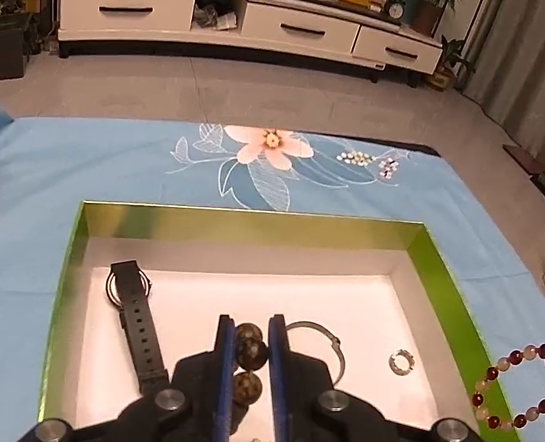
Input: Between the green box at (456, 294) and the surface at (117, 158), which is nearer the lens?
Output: the green box at (456, 294)
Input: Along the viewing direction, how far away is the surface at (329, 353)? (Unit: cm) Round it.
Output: about 29 cm
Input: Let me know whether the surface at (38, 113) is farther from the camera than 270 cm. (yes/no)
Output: no
